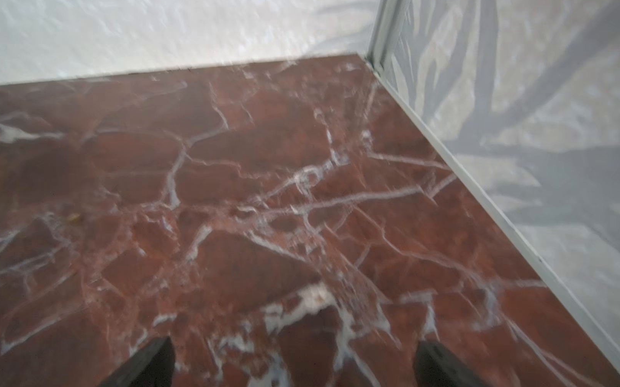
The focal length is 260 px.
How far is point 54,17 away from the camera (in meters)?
0.30

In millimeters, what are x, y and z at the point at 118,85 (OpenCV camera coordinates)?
(-243, -127, 313)

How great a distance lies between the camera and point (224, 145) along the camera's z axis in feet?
0.87

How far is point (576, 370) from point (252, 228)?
0.23m

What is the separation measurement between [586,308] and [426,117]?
0.858ft

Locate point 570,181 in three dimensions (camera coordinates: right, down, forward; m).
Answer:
(0.230, -0.009, 0.246)

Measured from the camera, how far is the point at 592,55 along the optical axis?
223 mm

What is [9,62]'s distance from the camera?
309 mm

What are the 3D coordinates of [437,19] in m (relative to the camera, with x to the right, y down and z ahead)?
(0.163, -0.208, 0.350)

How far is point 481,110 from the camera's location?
1.030ft

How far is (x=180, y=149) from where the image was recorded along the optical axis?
0.837ft

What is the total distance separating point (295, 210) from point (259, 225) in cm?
3.3

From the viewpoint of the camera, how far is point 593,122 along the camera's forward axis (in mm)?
227

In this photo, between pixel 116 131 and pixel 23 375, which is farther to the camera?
pixel 116 131

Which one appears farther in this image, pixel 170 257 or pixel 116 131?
pixel 116 131

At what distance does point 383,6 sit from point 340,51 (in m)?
0.08

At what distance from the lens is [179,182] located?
0.23m

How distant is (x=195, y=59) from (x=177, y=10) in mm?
58

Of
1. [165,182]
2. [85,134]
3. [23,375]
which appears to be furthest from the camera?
[85,134]

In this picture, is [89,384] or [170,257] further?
[170,257]

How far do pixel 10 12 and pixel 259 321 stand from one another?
43.6 centimetres

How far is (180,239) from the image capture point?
0.640 ft

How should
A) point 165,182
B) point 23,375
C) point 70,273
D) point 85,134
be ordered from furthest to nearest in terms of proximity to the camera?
point 85,134
point 165,182
point 70,273
point 23,375
